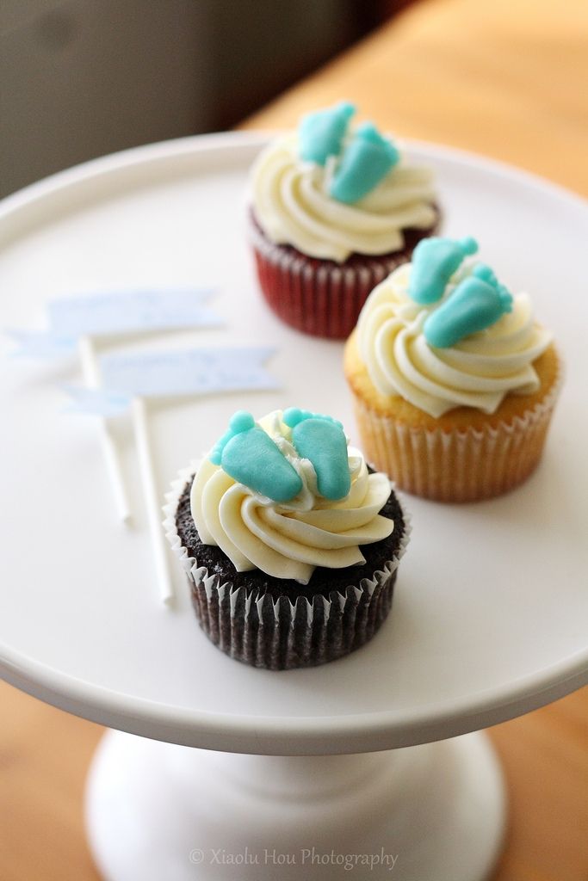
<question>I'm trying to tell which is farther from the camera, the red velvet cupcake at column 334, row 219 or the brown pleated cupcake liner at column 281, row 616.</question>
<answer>Looks like the red velvet cupcake.</answer>
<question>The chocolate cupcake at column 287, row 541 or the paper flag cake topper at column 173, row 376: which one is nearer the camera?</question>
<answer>Pretty sure it's the chocolate cupcake.</answer>
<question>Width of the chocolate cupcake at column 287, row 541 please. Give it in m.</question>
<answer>I'd put it at 0.073 m.</answer>
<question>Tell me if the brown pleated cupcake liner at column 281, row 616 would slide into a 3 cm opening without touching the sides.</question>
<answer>No.</answer>
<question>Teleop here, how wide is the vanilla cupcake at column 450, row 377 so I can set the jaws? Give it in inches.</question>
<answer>2.7 in wide.</answer>
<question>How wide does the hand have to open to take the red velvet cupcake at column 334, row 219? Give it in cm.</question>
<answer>Around 6.8 cm across.</answer>
